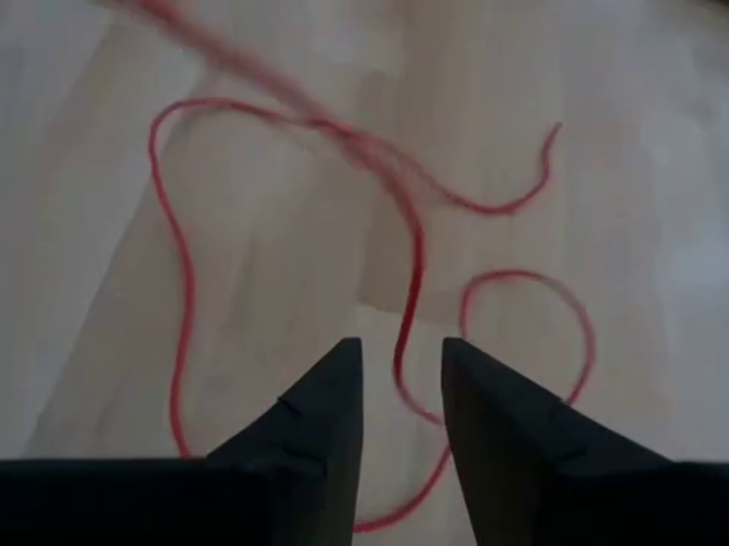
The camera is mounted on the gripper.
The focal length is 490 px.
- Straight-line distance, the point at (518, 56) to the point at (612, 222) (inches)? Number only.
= 4.0
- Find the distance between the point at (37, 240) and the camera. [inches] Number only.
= 6.4
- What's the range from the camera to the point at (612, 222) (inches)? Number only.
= 8.8
